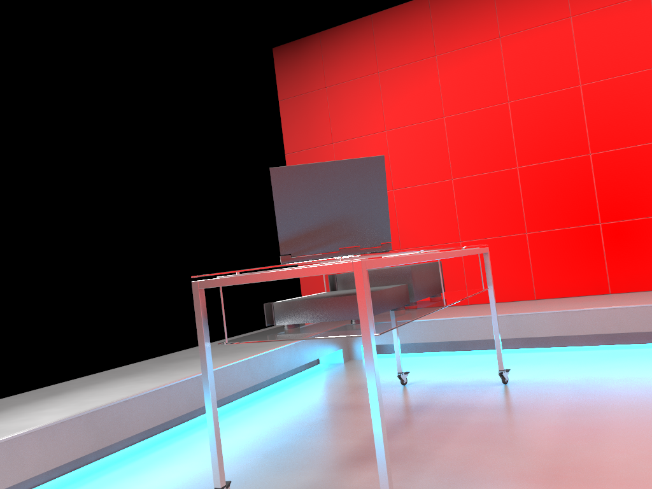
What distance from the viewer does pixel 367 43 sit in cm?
478

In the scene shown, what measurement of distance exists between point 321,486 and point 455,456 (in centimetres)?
46

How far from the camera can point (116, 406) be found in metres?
2.19

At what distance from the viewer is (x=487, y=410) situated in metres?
2.35

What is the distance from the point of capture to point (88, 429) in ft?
6.79

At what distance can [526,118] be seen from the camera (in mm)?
4205

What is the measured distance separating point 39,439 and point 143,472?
1.28ft

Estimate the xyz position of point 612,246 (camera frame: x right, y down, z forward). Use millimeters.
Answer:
(2005, 16, 3955)

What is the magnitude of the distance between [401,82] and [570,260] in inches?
76.2

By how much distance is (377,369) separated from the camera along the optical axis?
1.41m

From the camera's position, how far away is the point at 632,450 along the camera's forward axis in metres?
1.73

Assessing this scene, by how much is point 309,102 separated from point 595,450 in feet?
12.9

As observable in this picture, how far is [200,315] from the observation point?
1.65 m

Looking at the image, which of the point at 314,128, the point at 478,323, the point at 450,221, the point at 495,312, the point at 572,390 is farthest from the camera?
the point at 314,128

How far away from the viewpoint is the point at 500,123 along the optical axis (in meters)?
4.29

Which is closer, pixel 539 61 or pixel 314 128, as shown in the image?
pixel 539 61

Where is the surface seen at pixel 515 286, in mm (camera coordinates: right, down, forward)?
(1429, 319, 4259)

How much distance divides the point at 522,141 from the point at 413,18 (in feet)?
4.48

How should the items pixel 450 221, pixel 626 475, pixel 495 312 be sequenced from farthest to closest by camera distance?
1. pixel 450 221
2. pixel 495 312
3. pixel 626 475

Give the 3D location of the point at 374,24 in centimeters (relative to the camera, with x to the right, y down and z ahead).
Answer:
(41, -185, 475)

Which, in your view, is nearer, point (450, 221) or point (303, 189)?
point (303, 189)

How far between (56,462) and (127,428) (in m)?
0.32

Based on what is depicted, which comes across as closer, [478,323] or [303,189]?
[303,189]
